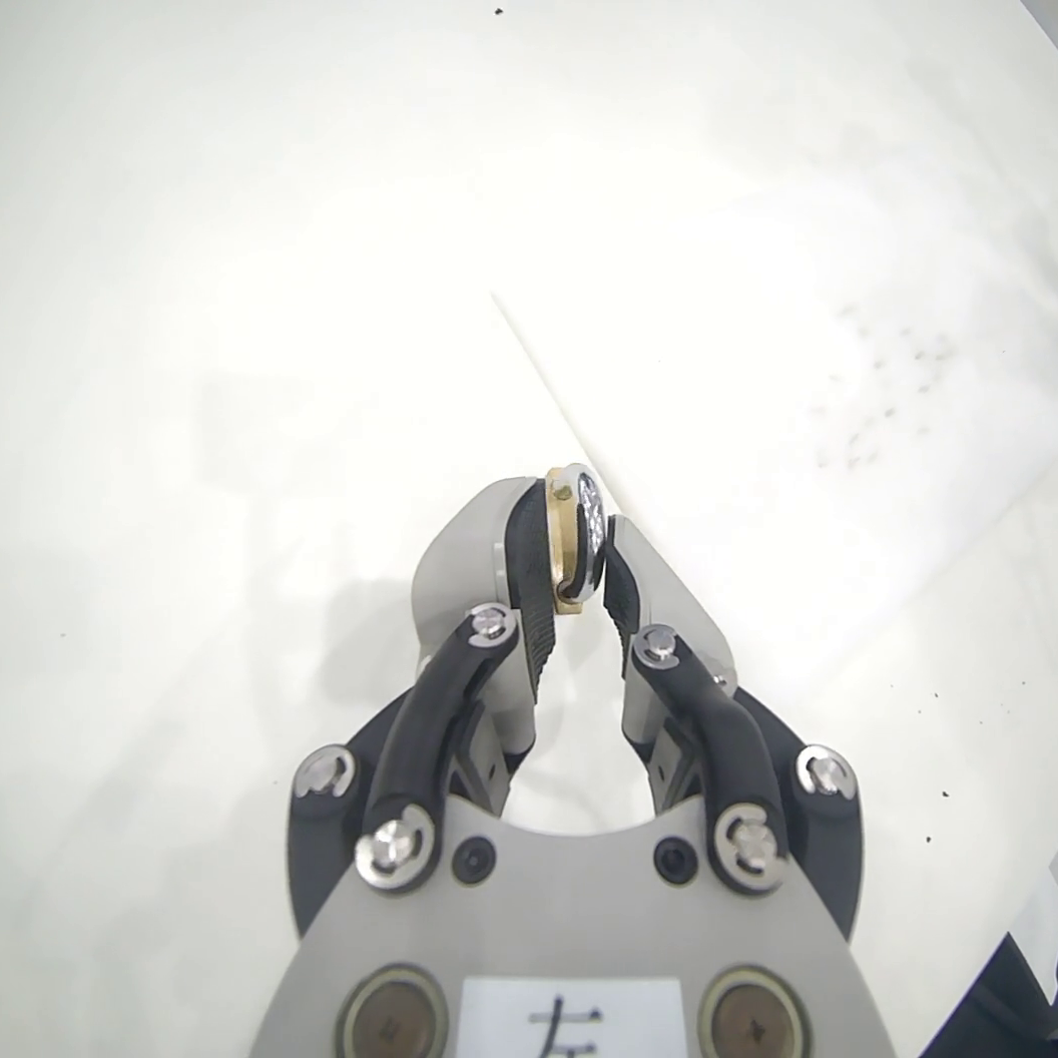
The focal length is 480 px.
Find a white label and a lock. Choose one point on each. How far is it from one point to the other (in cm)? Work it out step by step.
White label: pixel (573, 1018), depth ~ 4.6 cm
Lock: pixel (568, 526), depth ~ 12.0 cm
Difference in the image plane ~ 5.1 cm
Depth difference = 12.0 - 4.6 = 7.4 cm
Total distance = sqrt(difference in the image plane**2 + depth difference**2) = sqrt(5.1**2 + 7.4**2) = 9.0 cm
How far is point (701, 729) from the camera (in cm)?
7.5
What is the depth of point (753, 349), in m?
0.215
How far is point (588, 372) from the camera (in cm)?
19.1
